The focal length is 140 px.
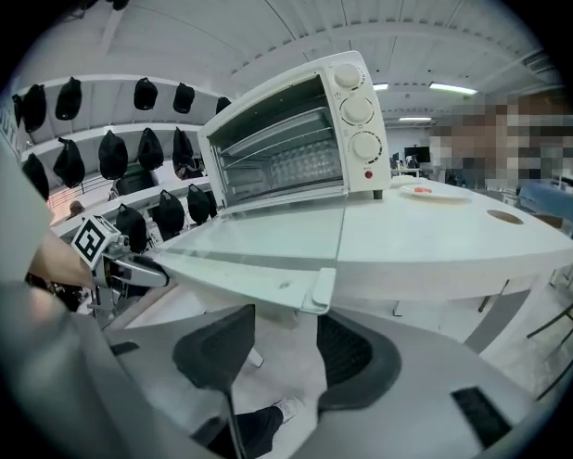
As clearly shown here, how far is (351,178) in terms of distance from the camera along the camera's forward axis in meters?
0.211

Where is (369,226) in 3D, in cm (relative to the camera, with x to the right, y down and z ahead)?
(8.6, -0.3, 13.3)

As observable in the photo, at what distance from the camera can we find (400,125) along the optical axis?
3.900 meters

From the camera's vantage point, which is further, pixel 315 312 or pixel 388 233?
pixel 388 233

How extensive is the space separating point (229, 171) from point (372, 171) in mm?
371

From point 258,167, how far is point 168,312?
1.240 metres

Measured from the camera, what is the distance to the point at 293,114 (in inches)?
10.00

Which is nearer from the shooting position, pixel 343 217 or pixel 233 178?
pixel 343 217

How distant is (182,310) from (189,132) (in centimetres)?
133.0

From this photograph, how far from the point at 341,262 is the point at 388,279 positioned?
4.3cm

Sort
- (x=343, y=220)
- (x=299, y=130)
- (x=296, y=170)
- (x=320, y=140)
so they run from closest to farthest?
(x=343, y=220) → (x=299, y=130) → (x=320, y=140) → (x=296, y=170)

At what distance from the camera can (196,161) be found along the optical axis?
1.419m

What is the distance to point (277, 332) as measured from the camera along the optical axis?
0.768 metres

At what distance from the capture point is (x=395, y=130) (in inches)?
159.01

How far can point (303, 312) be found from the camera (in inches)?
3.14

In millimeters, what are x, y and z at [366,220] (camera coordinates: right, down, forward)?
(90, -11, 145)

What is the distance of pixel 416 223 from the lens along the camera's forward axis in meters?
0.117

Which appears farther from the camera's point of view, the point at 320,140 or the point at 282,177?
the point at 282,177

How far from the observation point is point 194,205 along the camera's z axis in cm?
81.1

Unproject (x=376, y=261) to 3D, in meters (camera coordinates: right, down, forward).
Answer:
(0.069, 0.024, 0.094)

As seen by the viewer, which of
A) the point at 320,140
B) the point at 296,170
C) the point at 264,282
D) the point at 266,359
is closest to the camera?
the point at 264,282

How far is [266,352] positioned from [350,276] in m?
0.882

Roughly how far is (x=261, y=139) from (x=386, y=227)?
317 millimetres
